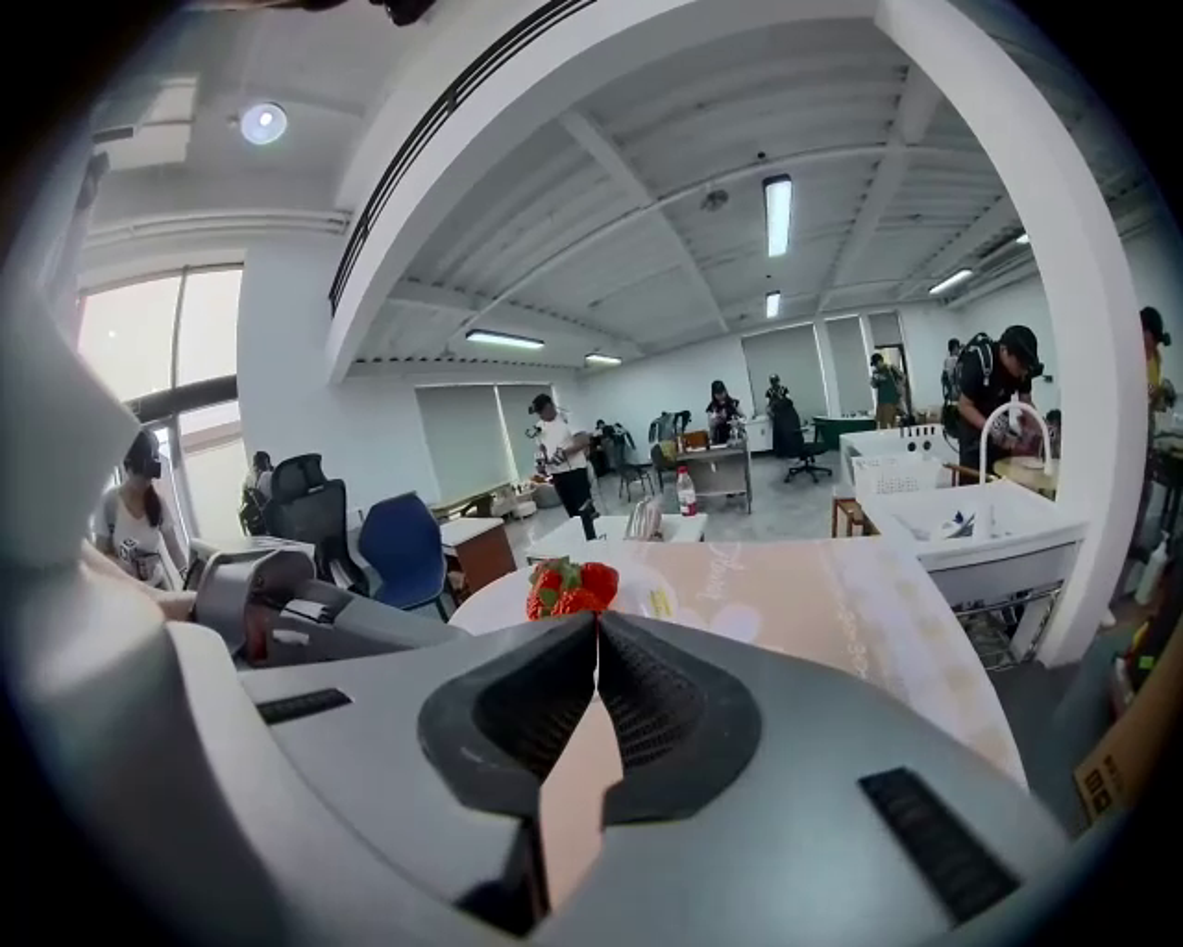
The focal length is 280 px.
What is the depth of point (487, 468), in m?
4.63
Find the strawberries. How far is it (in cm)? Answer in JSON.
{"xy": [573, 585], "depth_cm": 16.7}
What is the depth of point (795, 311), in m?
3.99
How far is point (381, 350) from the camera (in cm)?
290.9
